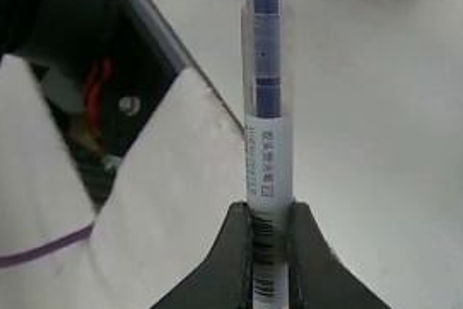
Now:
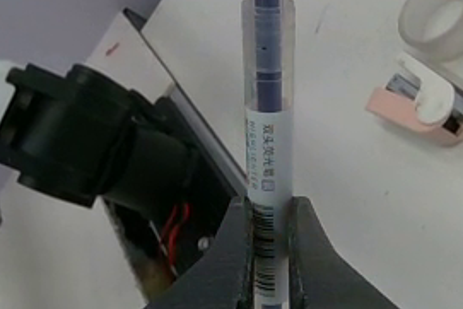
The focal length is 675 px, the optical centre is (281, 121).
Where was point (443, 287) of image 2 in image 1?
[376, 151]
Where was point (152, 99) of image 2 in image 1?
out of view
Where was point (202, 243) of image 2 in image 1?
[123, 104]
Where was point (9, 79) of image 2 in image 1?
out of view
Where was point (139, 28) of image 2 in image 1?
out of view
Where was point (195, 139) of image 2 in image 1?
out of view
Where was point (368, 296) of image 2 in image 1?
on the gripper
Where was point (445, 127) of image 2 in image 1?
out of view
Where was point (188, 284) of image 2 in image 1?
on the gripper
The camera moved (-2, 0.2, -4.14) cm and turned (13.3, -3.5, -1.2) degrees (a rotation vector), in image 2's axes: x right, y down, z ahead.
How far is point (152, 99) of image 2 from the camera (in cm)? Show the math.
Same point in image 1: out of view, so can't triangulate
Estimated depth ≈ 62.4 cm
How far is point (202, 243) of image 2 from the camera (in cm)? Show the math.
Same point in image 1: (123, 104)
Lens distortion: small
Without the rotation = (123, 104) rotated by (-13.3, 3.5, 1.2) degrees = (162, 259)
Parallax in x = 162 − 202 = -40 px
Pixels from centre = 162 − 281 = -119 px
Depth = (focal length × move right − pixels from centre × move ahead) ÷ parallax = (675 × (-2) − (-119) × (-4.14)) ÷ (-40) = (-1350 − 492.66) ÷ (-40) = -1842.66 ÷ (-40) = 46.1 cm
